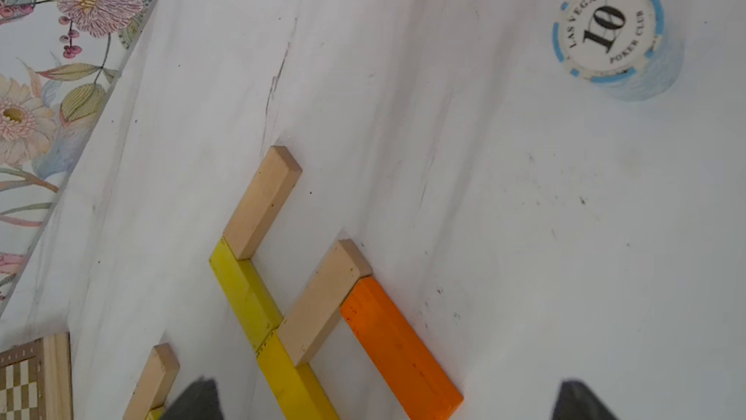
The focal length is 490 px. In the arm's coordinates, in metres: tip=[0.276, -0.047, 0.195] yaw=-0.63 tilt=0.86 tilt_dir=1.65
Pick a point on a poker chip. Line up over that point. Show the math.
Poker chip: pixel (608, 33)
Spot straight below the gripper: (608, 296)
Error right in the picture ≈ 0.022 m
Error up in the picture ≈ 0.101 m
Picture right, in the arm's axes = (cos(yaw), sin(yaw)) = (cos(-0.63), sin(-0.63)) = (0.808, -0.589)
Picture up, in the arm's axes = (-sin(yaw), cos(yaw)) = (0.589, 0.808)
Move = error right * picture right + error up * picture up = 0.022 * (0.808, -0.589) + 0.101 * (0.589, 0.808) = (0.077, 0.069) m
New position = tip + move = (0.276, -0.047) + (0.077, 0.069) = (0.353, 0.022) m
Distance to move = sqrt(0.077^2 + 0.069^2) = 0.103 m
Lined up before moving (within 0.02 m)? 0.103 >= 0.02, so no
